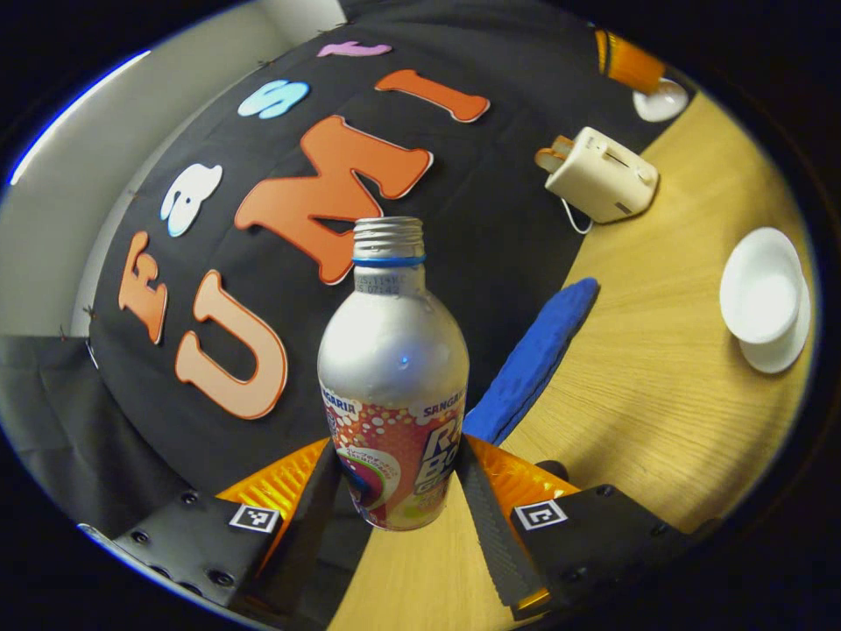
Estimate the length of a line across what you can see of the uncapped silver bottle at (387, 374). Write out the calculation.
True span ≈ 5.3 cm
Edges: (318, 374), (468, 374)
Apparent span = 468 − 318 = 150 px
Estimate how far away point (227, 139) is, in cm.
57.5
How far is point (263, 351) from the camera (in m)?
0.551
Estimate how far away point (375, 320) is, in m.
0.089
